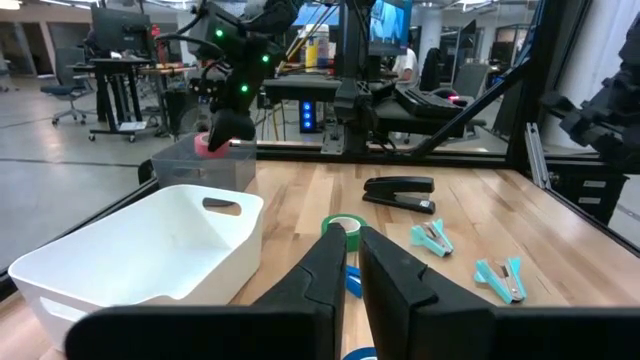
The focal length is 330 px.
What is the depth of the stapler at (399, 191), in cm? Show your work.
Actual span ≈ 5.3 cm
Edge pixels: (399, 207), (400, 176)
Span in the image = √((400 − 399)² + (207 − 176)²) = 31 px
Depth = focal length × actual span ÷ span in the image = 330 × 5.3 ÷ 31 = 56.4 cm
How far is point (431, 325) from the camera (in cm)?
5.2
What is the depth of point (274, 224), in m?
0.490
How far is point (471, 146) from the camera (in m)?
0.792
